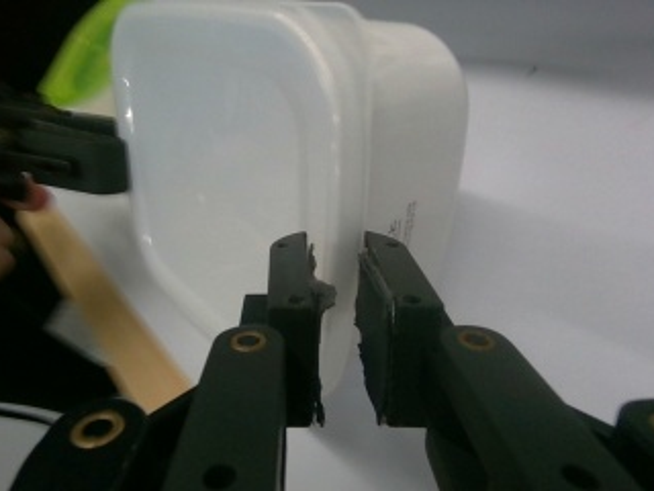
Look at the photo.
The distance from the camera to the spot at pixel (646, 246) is 5.8 inches.
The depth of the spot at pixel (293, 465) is 7.0 inches.
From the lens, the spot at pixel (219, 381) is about 2.4 inches away.
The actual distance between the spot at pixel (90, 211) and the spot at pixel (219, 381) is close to 13.1 inches.
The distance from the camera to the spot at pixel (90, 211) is 13.4 inches.
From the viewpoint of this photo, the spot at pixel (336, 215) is 3.9 inches away.
